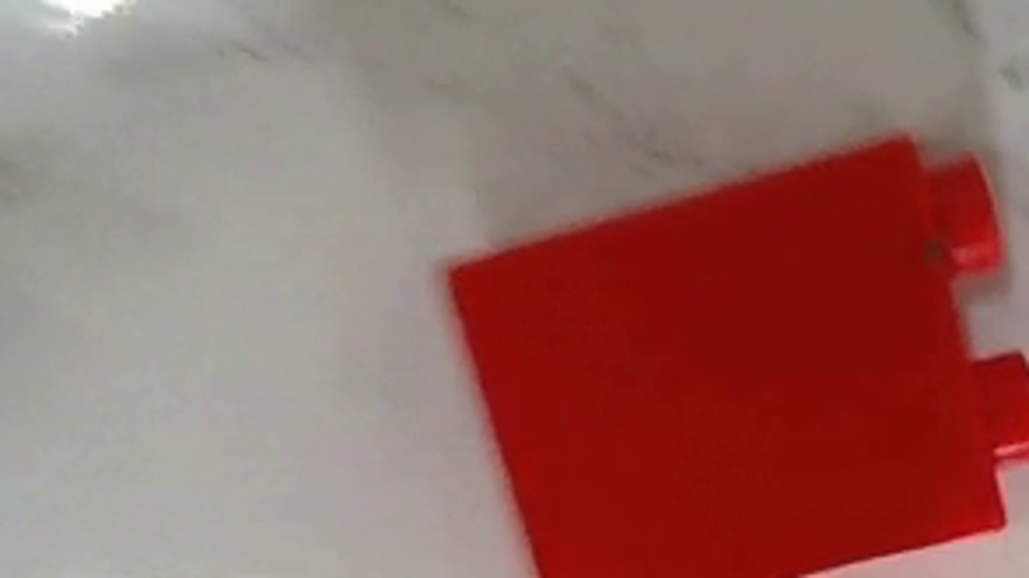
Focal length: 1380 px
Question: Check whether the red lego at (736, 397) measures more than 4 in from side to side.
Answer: no

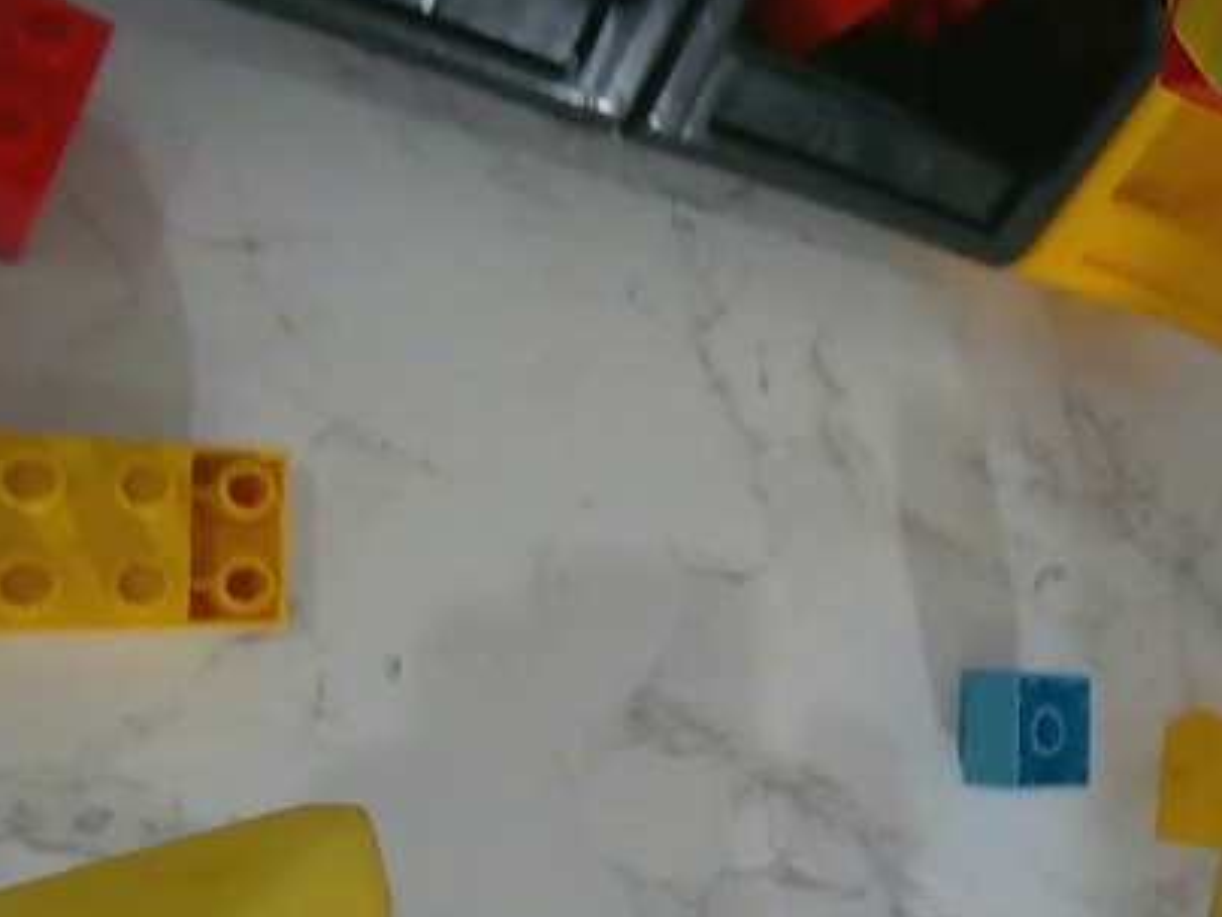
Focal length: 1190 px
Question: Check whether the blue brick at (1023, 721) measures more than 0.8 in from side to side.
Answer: yes

